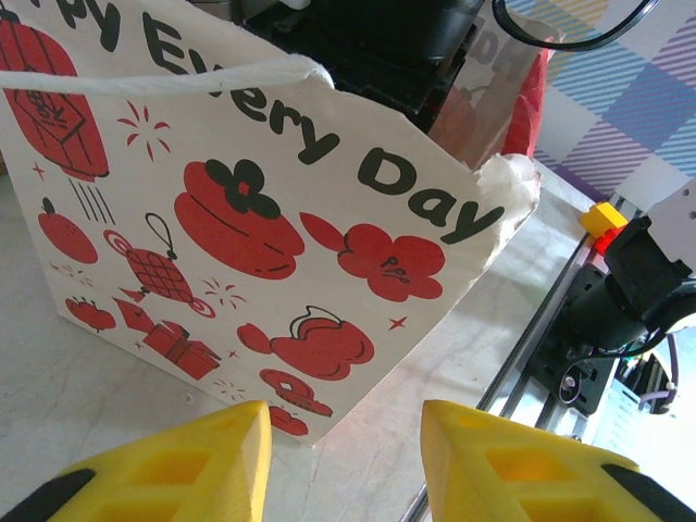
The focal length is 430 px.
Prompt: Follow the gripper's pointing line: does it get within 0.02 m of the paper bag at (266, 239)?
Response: no

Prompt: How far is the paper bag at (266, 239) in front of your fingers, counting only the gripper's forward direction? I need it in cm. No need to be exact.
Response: roughly 8 cm

